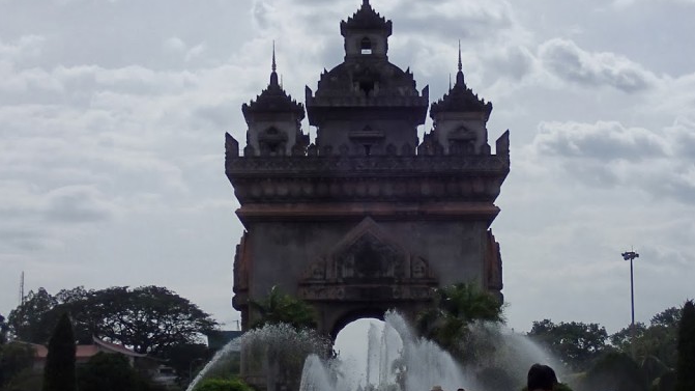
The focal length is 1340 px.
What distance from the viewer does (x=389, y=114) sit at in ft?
226

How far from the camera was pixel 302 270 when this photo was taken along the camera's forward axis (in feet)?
211

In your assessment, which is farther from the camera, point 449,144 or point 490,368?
point 449,144

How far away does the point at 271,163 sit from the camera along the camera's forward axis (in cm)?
6454

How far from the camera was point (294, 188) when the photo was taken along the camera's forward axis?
6452 cm

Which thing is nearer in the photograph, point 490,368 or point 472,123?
point 490,368

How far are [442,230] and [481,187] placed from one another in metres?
2.79

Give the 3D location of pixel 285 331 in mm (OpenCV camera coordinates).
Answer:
(-2712, 5926, 58645)

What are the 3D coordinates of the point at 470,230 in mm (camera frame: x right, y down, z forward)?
(5918, 1690, 64254)

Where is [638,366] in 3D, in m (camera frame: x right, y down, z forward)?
(15.02, 8.82, 68.86)

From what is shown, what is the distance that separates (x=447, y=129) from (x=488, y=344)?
1579 centimetres

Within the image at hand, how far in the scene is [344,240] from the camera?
207 ft

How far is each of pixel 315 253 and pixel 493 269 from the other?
8.65 m

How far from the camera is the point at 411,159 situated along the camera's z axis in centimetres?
6382

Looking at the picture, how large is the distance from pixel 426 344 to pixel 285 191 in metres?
12.4

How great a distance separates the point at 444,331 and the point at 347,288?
8.13m

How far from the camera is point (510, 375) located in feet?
176

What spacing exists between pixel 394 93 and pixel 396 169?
20.6 ft

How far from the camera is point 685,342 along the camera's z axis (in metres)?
39.0

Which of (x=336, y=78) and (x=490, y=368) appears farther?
(x=336, y=78)

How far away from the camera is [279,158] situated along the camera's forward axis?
64595 millimetres
